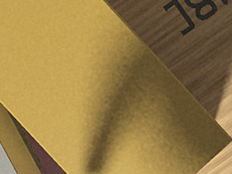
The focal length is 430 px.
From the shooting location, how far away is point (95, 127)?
6.08 inches

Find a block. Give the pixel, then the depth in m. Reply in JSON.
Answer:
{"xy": [60, 59], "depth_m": 0.155}

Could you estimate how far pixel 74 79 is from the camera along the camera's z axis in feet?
0.509

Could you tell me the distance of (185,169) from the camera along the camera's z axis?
151mm

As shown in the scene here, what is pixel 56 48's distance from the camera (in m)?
0.156
